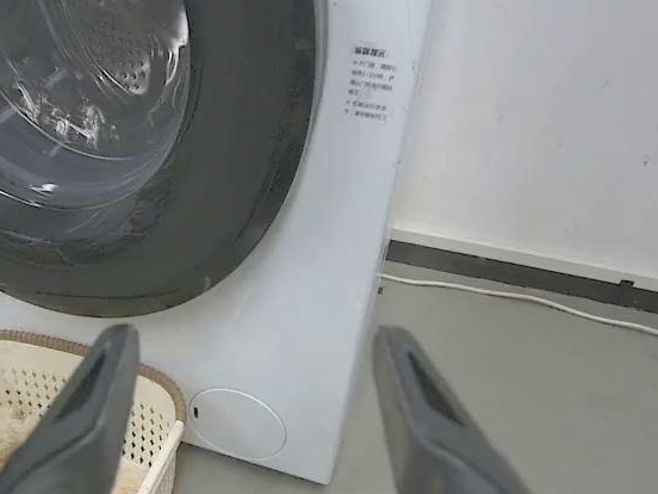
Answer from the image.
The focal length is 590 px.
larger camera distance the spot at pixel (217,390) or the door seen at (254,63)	The spot at pixel (217,390).
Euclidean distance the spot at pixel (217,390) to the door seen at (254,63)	353mm.
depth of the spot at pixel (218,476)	672mm.
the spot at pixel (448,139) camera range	986mm.
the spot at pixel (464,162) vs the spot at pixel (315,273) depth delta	495mm.
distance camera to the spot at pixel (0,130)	545mm.
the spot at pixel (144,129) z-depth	507mm.
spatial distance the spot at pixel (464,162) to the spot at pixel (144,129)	618mm.
